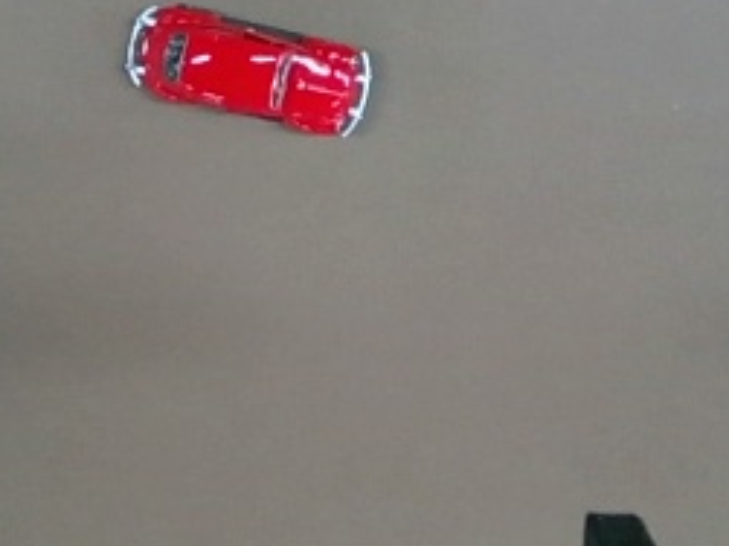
Q1. Along whichever side is longest, how long is the car, in meters? Return JSON.
A1. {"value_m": 0.119}

Q2. Tell me the distance between the camera and the car. In meters, please. Return JSON.
A2. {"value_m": 0.538}

Q3. Would you mind estimating how wide the car is, in meters? Return JSON.
A3. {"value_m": 0.044}

